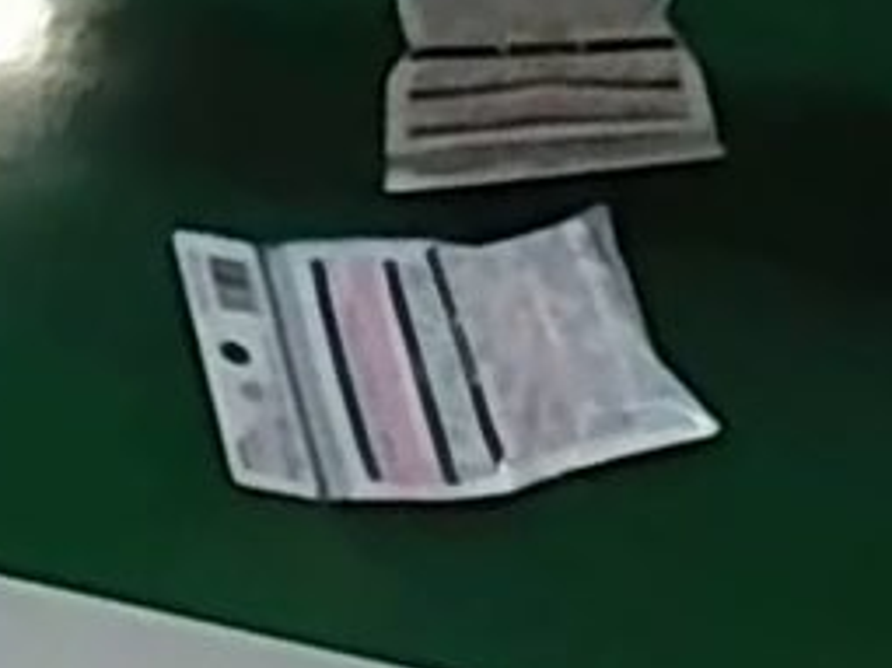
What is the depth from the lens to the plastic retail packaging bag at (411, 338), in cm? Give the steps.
Edge pixels: (218, 443), (712, 415)
Actual size across the view ≈ 13.7 cm
Apparent size = √((712 − 218)² + (443 − 415)²) = 495 px
Focal length ≈ 2290 px
Distance = focal length × actual size ÷ apparent size = 2290 × 13.7 ÷ 495 = 63.4 cm
